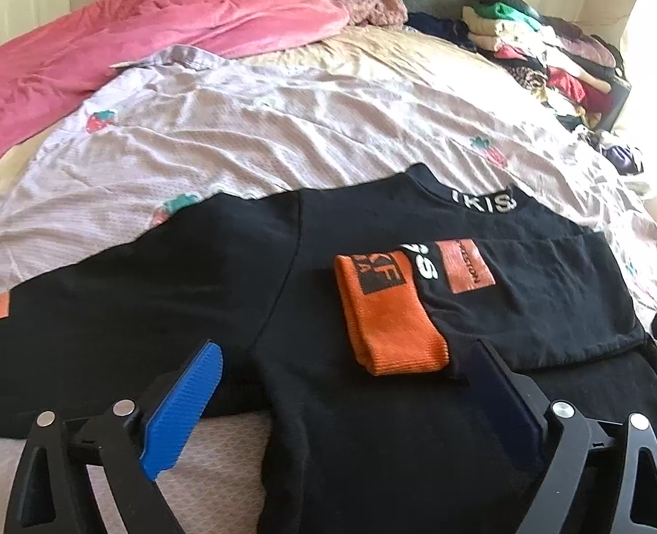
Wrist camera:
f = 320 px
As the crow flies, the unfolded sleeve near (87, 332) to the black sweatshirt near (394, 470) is 199 mm.
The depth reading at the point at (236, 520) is 112 mm.
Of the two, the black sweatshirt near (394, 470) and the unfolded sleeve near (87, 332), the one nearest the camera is the black sweatshirt.
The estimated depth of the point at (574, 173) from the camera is 410 mm.
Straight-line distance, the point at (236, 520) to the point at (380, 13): 1699 mm.
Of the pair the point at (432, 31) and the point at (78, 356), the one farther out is the point at (432, 31).
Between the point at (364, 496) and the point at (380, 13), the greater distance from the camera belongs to the point at (380, 13).
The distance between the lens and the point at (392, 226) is 246 mm.
